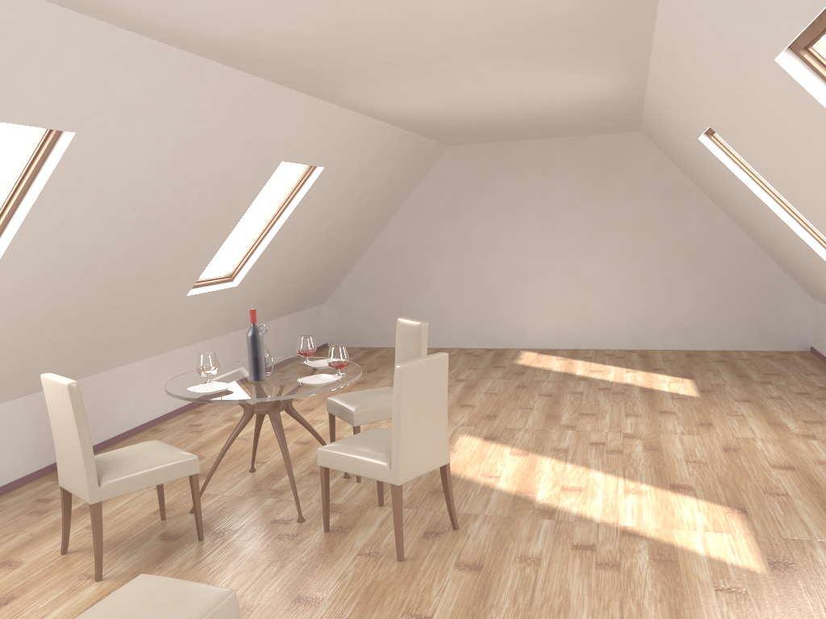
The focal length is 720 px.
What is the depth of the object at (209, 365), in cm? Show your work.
Opposite edges: (208, 352), (208, 383)
True size ≈ 18.3 cm
Size in pixels = 383 − 352 = 31 px
Depth = focal length × true size ÷ size in pixels = 720 × 18.3 ÷ 31 = 425.0 cm
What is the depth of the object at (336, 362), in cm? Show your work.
Opposite edges: (339, 344), (339, 376)
True size ≈ 19.1 cm
Size in pixels = 376 − 344 = 32 px
Depth = focal length × true size ÷ size in pixels = 720 × 19.1 ÷ 32 = 429.8 cm
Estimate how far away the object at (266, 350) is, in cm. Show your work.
Opposite edges: (263, 323), (270, 375)
True size ≈ 32.2 cm
Size in pixels = √((270 − 263)² + (375 − 323)²) = 52 px
Depth = focal length × true size ÷ size in pixels = 720 × 32.2 ÷ 52 = 445.8 cm
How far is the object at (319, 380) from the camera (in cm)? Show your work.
Opposite edges: (298, 382), (340, 376)
True size ≈ 24.5 cm
Size in pixels = √((340 − 298)² + (382 − 376)²) = 42 px
Depth = focal length × true size ÷ size in pixels = 720 × 24.5 ÷ 42 = 420.0 cm
